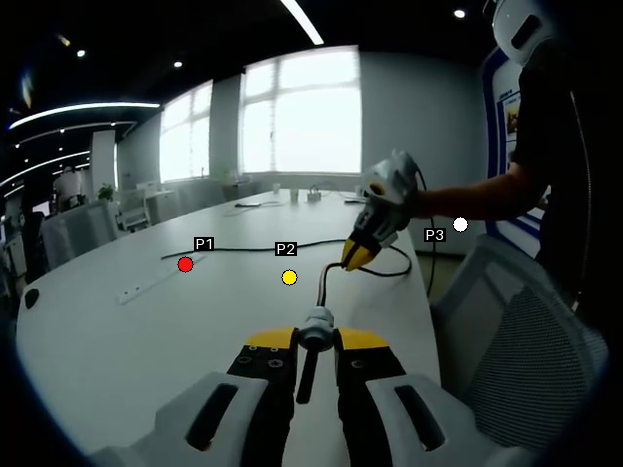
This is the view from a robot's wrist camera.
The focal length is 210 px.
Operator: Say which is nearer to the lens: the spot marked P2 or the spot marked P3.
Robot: the spot marked P2
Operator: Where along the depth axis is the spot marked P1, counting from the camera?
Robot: 481 mm
